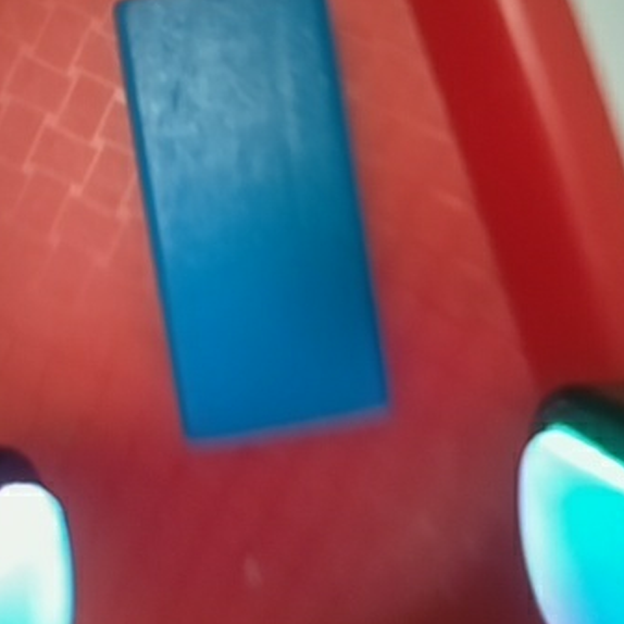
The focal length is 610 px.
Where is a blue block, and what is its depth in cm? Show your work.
Pixel: (236, 106)
Edge pixels: (149, 222), (354, 188)
Span in pixels = sqrt((354 - 149)^2 + (222 - 188)^2) = 208 px
Real span ≈ 3.3 cm
Distance = focal length * real span / span in pixels = 610 * 3.3 / 208 = 9.7 cm
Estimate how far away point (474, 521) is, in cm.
11.1
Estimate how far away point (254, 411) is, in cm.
9.8
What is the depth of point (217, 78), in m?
0.097
